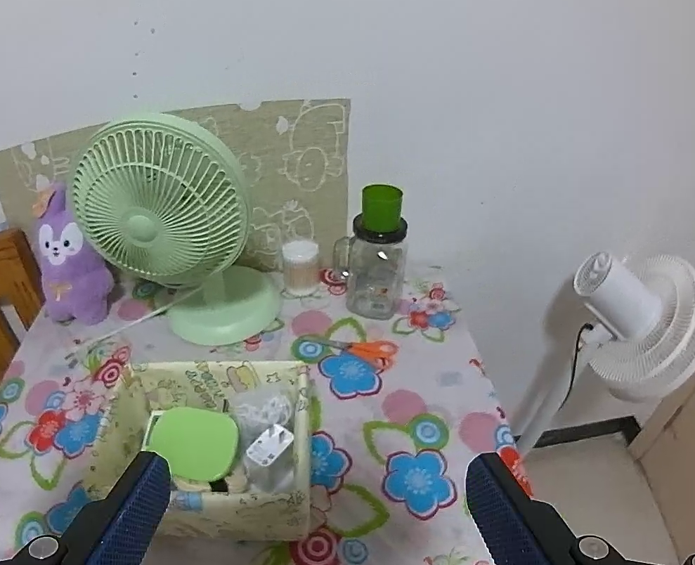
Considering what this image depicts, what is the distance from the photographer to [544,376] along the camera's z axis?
99.7 centimetres

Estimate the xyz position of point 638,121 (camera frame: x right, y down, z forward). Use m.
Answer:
(0.534, -0.314, 0.628)

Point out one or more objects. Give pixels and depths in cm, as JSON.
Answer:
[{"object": "green case", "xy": [195, 445], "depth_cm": 37.6}, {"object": "box", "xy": [244, 511], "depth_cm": 30.5}, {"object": "white floor fan", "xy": [644, 325], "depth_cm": 62.7}]

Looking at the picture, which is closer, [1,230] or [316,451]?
[316,451]

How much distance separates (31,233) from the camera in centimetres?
61.2

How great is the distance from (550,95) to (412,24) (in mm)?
250

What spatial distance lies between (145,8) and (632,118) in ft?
2.620

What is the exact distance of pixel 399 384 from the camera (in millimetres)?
528

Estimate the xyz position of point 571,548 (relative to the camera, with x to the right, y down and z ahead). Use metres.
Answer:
(0.047, 0.051, 0.067)

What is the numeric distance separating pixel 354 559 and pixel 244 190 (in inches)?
14.90

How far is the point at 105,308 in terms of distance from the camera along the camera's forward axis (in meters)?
0.613

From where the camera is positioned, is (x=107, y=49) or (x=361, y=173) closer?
(x=107, y=49)

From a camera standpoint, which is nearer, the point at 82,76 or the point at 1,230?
the point at 82,76

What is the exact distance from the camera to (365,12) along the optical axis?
1.675ft

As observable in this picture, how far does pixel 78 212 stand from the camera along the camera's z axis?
434mm

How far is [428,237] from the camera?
2.405 ft

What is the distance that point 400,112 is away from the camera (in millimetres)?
603

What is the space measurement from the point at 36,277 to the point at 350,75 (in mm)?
630
